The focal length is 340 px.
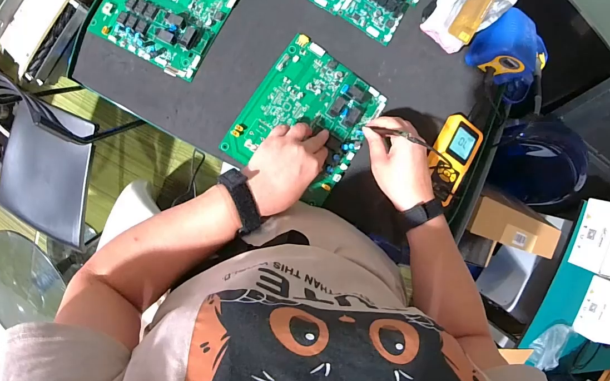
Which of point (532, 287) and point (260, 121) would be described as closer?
point (260, 121)

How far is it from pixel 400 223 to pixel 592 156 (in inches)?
37.82

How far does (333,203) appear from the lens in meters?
0.515

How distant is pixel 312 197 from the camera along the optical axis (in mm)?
506

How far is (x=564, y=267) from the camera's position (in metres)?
0.748

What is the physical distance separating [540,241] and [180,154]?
1.246 m

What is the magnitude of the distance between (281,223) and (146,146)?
108.4 cm

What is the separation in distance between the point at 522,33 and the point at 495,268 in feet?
3.235

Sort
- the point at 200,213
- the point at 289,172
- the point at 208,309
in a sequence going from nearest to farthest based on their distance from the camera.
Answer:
the point at 208,309
the point at 200,213
the point at 289,172

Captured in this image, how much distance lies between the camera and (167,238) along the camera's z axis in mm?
325

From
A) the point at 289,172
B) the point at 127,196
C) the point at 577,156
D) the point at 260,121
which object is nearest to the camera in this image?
the point at 289,172

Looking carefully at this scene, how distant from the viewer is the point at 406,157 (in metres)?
0.394

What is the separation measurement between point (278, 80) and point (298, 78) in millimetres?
30

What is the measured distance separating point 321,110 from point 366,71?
9.5 centimetres

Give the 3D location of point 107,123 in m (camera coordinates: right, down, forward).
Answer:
(-0.795, -0.238, 1.179)

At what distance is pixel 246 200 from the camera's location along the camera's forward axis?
13.90 inches

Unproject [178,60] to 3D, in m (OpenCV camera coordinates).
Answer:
(-0.185, -0.180, 0.441)

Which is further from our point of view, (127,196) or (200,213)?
(127,196)

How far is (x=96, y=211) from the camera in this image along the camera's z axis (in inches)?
48.28

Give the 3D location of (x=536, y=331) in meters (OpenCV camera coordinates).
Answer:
(0.660, 0.444, 0.775)

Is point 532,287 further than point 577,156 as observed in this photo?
Yes

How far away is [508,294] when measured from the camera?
102.7cm

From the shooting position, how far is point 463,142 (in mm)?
508
